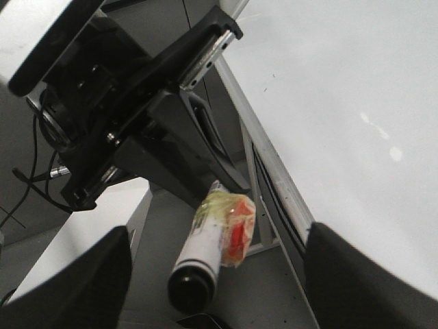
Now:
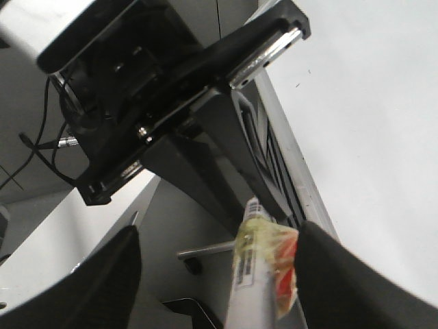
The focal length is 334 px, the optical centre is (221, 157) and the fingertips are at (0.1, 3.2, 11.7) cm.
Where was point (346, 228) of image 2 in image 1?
[322, 213]
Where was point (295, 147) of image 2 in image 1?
[270, 145]
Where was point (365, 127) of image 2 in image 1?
[326, 119]
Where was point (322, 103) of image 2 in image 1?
[288, 102]
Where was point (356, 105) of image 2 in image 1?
[316, 100]
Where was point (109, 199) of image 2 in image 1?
[94, 204]
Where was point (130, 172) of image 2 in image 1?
[108, 176]
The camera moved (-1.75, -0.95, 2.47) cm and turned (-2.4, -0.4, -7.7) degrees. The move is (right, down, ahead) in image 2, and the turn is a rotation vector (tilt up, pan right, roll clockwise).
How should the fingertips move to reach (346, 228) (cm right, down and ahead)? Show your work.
Match in image 1: (322, 213)
Lens distortion: small
Corrected for the turn = (322, 213) rotated by (2.4, 0.4, 7.7) degrees = (316, 212)
Disparity in x = 316 - 346 = -30 px
Pixels from centre = 316 - 221 = 95 px
Depth = (focal length · move right - pixels from centre · move ahead) / disparity = (334 · (-1.75) - 95 · 2.47) / (-30) = (-584.5 - 234.65) / (-30) = -819.15 / (-30) = 27.3 cm
Right of the camera = (x - centre x) · depth / focal length = (346 - 221) · 27.3 / 334 = 10.2 cm
Down from the camera = (y - centre y) · depth / focal length = (228 - 157) · 27.3 / 334 = 5.8 cm
From the fingertips = (right, down, depth) - fingertips = (10.2, 5.8, 27.3) - (0.1, 3.2, 11.7) = (10.1, 2.6, 15.6) cm
Would the fingertips close on that exact spot? no
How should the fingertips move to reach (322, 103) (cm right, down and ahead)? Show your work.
Match in image 1: (288, 102)
Lens distortion: small
Corrected for the turn = (288, 102) rotated by (2.4, 0.4, 7.7) degrees = (299, 97)
Disparity in x = 299 - 322 = -23 px
Pixels from centre = 299 - 221 = 78 px
Depth = (focal length · move right - pixels from centre · move ahead) / disparity = (334 · (-1.75) - 78 · 2.47) / (-23) = (-584.5 - 192.66) / (-23) = -777.16 / (-23) = 33.8 cm
Right of the camera = (x - centre x) · depth / focal length = (322 - 221) · 33.8 / 334 = 10.2 cm
Down from the camera = (y - centre y) · depth / focal length = (103 - 157) · 33.8 / 334 = -5.5 cm
From the fingertips = (right, down, depth) - fingertips = (10.2, -5.5, 33.8) - (0.1, 3.2, 11.7) = (10.1, -8.7, 22.1) cm
Would the fingertips close on that exact spot? no
